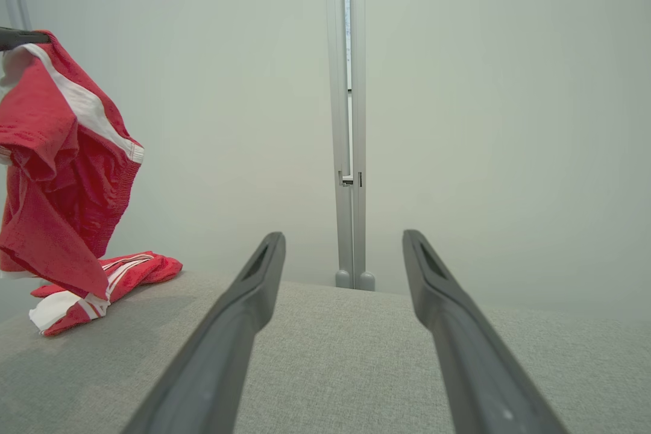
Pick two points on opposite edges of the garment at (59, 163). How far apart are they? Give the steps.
True span ≈ 23.0 cm
Edge pixels: (33, 274), (82, 69)
Apparent span = √((82 - 33)² + (274 - 69)²) = 211 px
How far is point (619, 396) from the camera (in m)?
0.255
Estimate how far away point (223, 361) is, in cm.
6.5
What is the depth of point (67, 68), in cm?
31.6
